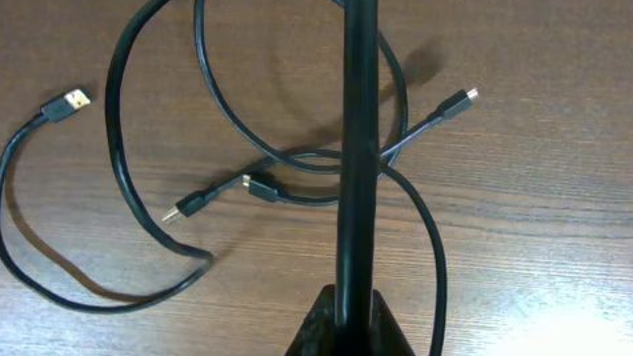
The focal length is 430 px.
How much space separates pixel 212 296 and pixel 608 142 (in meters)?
0.304

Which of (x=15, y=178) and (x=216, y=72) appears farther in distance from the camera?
(x=15, y=178)

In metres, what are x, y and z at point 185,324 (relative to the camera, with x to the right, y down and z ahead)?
(-0.098, 0.111, 0.343)

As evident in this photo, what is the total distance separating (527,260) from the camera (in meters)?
0.297

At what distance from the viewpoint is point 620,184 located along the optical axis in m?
0.280

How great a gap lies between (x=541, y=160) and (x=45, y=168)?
36.0 cm

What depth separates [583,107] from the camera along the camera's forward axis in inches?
10.85

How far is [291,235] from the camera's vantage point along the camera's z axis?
320mm

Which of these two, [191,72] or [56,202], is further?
[56,202]

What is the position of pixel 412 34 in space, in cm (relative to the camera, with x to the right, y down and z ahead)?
(6.5, -9.8, 28.5)

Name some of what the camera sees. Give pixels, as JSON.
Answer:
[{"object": "cables", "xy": [361, 67]}]

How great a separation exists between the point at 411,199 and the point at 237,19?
175mm

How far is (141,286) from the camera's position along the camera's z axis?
1.125 ft

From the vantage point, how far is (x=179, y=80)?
1.031 feet

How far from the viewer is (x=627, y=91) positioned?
270 millimetres

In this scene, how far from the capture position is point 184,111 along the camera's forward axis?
1.041 ft

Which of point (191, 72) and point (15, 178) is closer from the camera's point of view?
point (191, 72)

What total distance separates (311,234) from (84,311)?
0.187 metres
